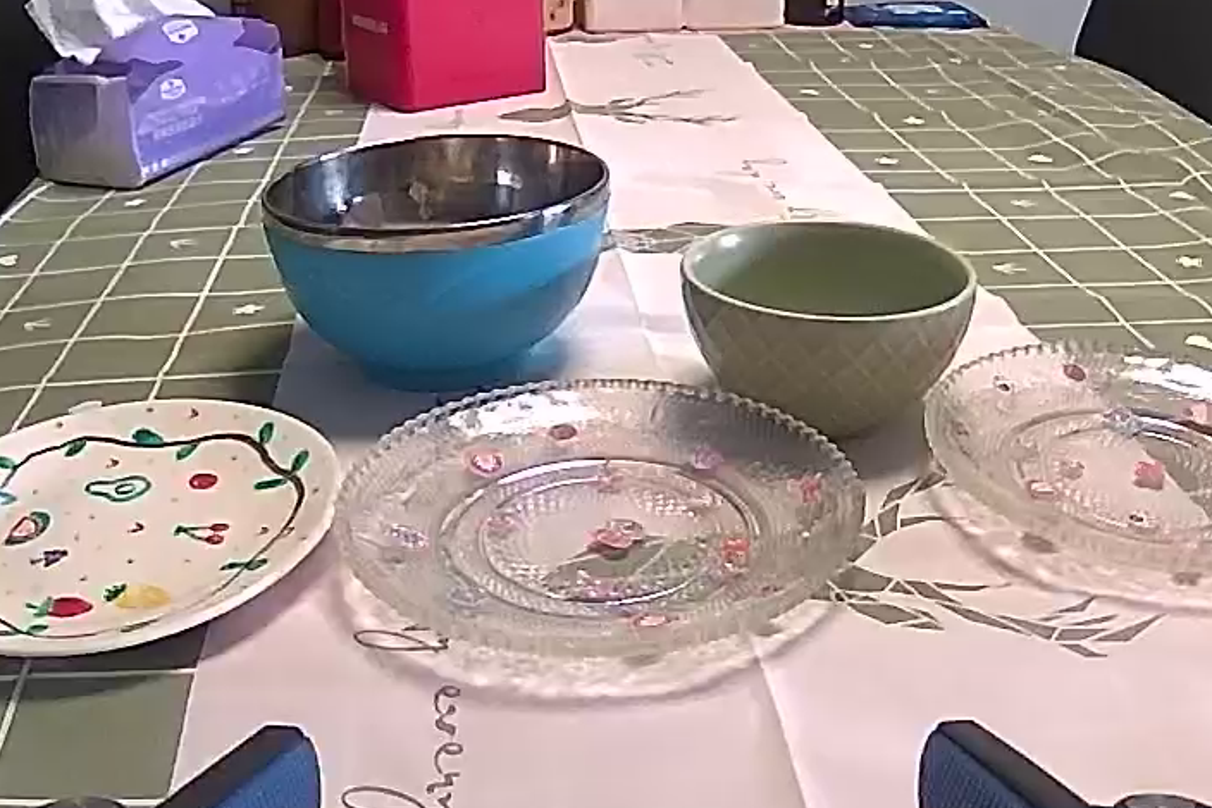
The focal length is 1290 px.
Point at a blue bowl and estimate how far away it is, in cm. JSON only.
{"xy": [436, 283], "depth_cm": 42.4}
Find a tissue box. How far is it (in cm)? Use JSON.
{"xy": [157, 114], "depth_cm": 73.7}
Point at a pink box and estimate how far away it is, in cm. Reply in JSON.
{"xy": [441, 16], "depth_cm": 86.6}
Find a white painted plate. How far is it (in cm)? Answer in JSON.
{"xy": [109, 519], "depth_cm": 37.7}
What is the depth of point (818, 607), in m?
0.343
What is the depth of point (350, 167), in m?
0.503
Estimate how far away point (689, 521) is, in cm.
38.3
